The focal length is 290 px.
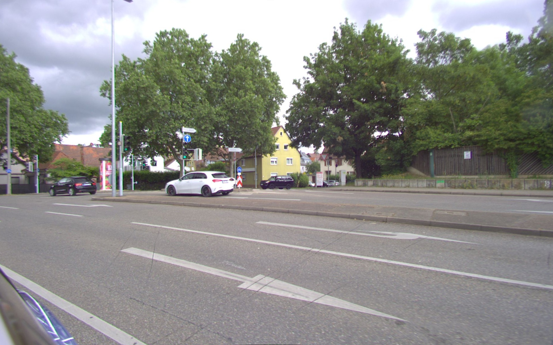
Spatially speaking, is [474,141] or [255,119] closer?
[474,141]

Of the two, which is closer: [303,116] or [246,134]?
[303,116]

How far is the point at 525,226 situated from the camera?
622cm

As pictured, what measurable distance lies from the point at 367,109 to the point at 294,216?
14819mm

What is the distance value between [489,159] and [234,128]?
26.8m

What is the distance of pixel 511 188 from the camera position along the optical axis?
14.7 metres

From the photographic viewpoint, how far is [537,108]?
1505cm

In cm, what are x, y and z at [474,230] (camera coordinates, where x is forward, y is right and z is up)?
(645, 453, -129)

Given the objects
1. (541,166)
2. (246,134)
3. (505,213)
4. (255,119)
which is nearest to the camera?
(505,213)

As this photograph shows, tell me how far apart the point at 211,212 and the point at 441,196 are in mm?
11043

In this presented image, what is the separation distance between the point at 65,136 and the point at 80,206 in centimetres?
3773

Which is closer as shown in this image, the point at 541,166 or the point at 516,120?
the point at 541,166

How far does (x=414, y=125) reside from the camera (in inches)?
802

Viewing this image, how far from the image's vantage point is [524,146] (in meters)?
14.9

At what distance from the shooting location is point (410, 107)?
19.2 meters

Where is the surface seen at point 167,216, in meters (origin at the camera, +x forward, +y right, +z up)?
(9.69, -3.54, -1.49)

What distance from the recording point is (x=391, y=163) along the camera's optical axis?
21395mm

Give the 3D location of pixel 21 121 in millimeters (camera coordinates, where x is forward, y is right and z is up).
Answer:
(36554, -31866, 6243)

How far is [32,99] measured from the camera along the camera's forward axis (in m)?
39.6

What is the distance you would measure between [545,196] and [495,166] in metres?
4.18

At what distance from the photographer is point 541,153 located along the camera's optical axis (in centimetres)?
1481

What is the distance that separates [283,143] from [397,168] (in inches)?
1435

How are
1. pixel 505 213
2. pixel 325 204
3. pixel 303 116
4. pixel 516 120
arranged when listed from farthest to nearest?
1. pixel 303 116
2. pixel 516 120
3. pixel 325 204
4. pixel 505 213
